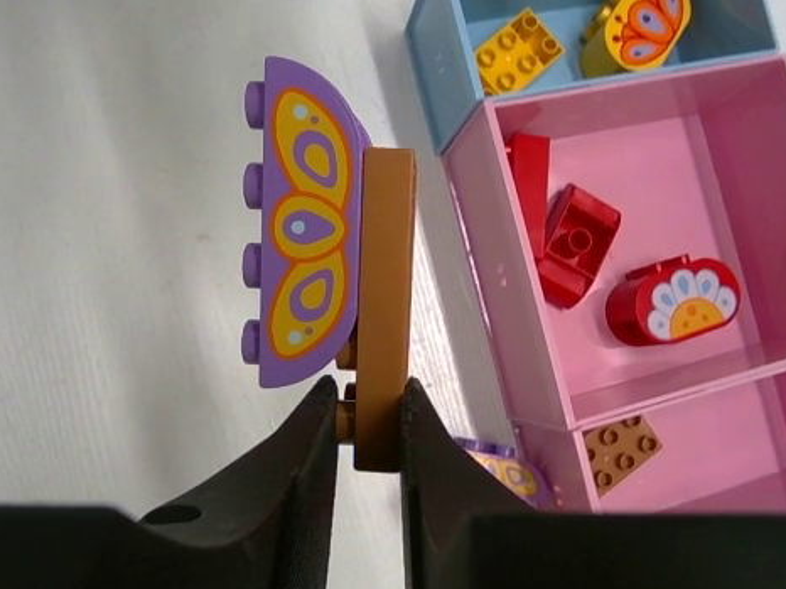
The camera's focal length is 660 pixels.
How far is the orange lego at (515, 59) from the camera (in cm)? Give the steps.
Real size ≈ 3.1 cm
Edges: (495, 34), (532, 80)
Size in pixels = sqrt((532 - 495)^2 + (80 - 34)^2) = 59 px
Distance = focal length * real size / size in pixels = 660 * 3.1 / 59 = 34.7 cm
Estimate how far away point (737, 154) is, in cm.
37.0
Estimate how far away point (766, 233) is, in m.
0.36
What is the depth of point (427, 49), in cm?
34.1
